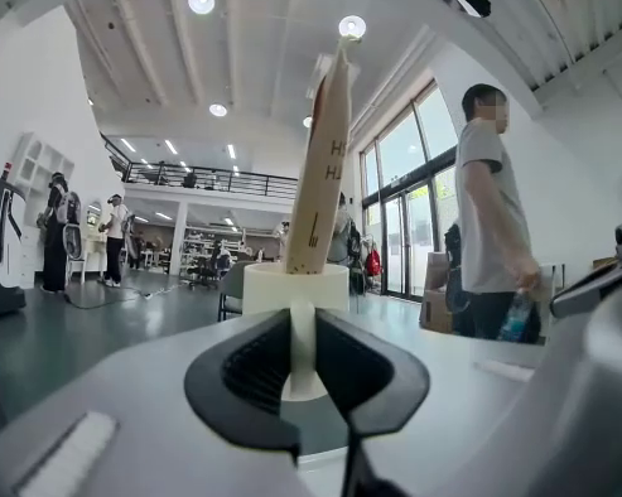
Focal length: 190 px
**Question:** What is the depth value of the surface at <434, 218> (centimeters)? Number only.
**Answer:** 330.3

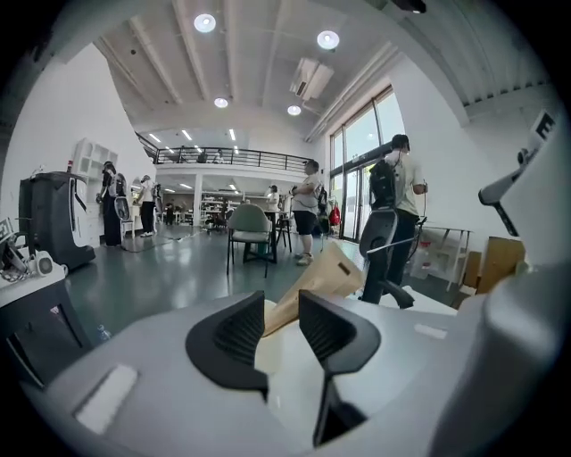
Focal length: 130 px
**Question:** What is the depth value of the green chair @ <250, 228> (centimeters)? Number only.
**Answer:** 136.3

